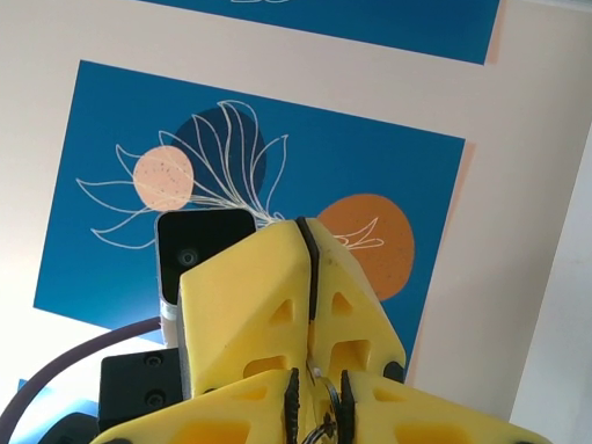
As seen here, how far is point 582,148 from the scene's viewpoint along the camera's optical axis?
617 millimetres

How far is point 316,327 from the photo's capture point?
9.7 cm

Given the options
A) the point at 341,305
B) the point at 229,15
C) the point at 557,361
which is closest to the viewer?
the point at 341,305

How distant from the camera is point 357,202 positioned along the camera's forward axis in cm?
67.4

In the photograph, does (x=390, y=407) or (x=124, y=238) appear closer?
(x=390, y=407)

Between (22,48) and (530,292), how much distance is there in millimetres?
882

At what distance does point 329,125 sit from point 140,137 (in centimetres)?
30.1

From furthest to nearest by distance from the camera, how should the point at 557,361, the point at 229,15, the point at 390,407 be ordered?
the point at 229,15 > the point at 557,361 > the point at 390,407

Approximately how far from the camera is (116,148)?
0.739 metres

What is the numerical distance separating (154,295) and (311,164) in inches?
12.75

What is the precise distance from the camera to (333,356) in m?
0.108

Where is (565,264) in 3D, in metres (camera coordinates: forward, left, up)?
(0.517, -0.317, -0.050)

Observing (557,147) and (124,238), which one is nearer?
(557,147)

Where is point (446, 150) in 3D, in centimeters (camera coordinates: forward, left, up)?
(65.1, -21.8, 10.4)

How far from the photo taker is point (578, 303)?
466 millimetres

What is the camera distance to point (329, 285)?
0.312 ft

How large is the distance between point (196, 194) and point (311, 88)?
239 mm

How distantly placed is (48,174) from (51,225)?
0.084 meters

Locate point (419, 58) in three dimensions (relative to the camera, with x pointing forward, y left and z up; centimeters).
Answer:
(65.5, -18.0, 23.7)

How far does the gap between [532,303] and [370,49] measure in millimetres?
435

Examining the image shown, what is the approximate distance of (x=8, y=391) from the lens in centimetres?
78.5

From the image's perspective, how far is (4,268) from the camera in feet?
2.557

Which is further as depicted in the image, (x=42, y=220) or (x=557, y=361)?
(x=42, y=220)
